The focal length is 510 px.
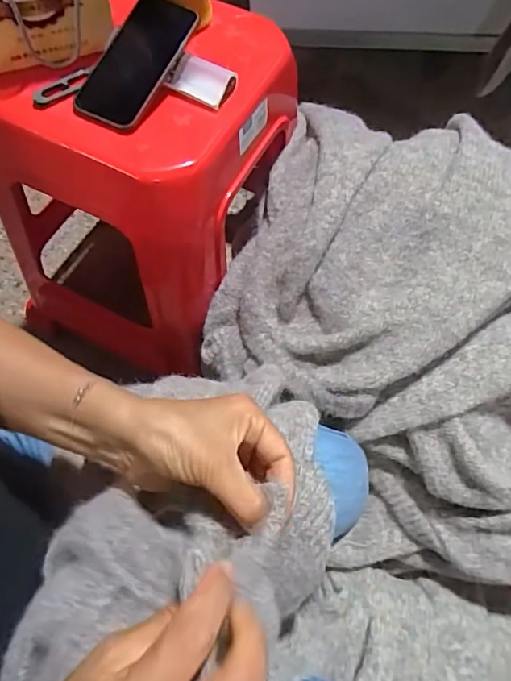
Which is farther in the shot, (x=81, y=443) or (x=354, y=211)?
(x=354, y=211)

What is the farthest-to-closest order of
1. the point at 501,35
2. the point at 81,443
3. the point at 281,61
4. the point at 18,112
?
1. the point at 501,35
2. the point at 281,61
3. the point at 18,112
4. the point at 81,443

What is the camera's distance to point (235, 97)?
0.54 metres

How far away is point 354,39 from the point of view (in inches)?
41.49

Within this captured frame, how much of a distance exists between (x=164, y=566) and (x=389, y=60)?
1166 mm

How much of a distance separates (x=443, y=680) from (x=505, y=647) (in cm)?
12.1

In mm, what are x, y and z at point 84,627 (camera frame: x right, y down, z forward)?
(-100, 166, 309)

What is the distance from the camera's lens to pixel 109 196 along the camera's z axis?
53.1cm

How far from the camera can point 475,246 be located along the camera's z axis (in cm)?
57.8

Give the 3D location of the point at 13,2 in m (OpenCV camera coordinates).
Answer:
(-0.231, -0.324, 0.466)

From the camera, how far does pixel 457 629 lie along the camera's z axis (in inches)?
25.07

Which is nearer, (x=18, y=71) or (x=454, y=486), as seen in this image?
(x=18, y=71)

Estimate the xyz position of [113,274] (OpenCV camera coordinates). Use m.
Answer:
(-0.282, -0.135, 1.007)

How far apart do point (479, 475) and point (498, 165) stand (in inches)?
14.65

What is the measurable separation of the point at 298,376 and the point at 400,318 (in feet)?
0.46

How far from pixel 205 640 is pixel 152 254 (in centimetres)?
50.1

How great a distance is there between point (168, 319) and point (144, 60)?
0.33 m

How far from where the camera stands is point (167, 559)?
30.5 cm

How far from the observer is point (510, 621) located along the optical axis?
69.1cm

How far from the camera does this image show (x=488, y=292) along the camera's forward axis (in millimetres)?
566

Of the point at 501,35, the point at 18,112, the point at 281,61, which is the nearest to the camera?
the point at 18,112

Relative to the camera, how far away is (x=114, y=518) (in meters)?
0.33

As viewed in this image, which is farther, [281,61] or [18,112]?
[281,61]
